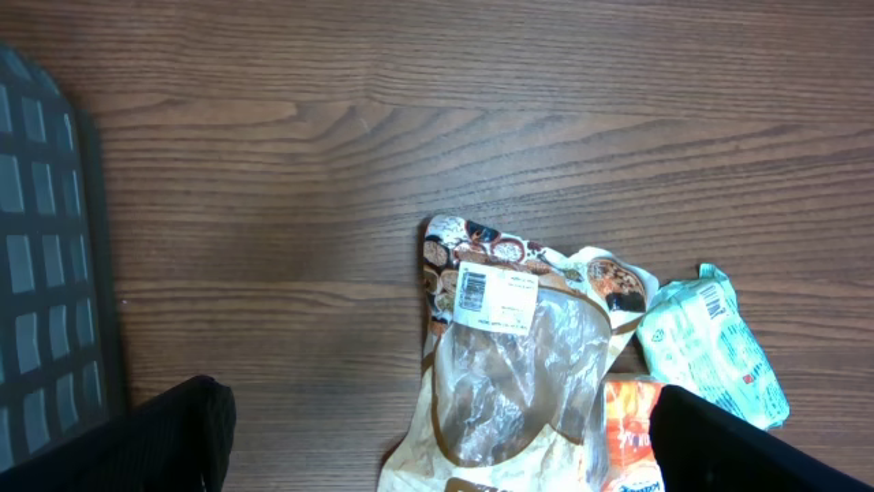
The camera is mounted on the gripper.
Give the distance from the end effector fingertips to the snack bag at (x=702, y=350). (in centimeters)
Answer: 29.1
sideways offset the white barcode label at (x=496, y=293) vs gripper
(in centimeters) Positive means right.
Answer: 3.5
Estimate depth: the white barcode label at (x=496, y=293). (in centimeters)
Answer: 27.0
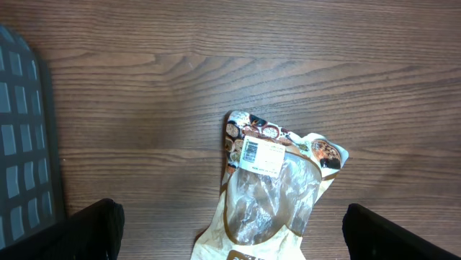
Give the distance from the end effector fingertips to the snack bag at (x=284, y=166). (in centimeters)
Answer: 18.7
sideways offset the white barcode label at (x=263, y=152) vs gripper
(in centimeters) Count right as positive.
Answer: 3.6
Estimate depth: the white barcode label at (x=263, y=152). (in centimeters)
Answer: 27.1
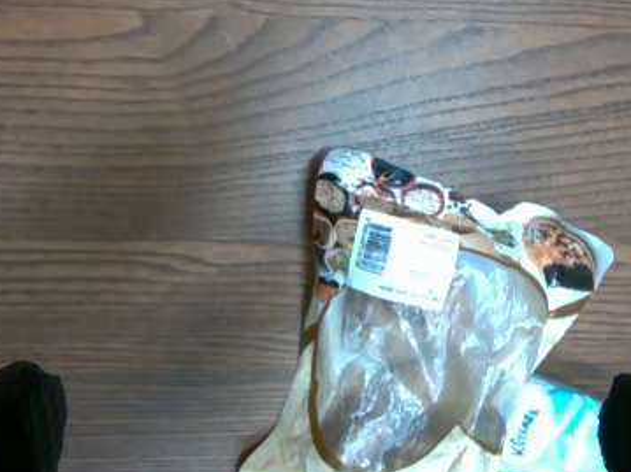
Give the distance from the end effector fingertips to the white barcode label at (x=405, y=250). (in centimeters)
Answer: 17.9
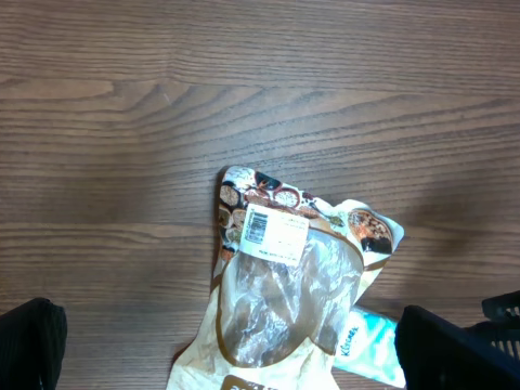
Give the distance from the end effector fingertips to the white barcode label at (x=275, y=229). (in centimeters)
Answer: 17.9
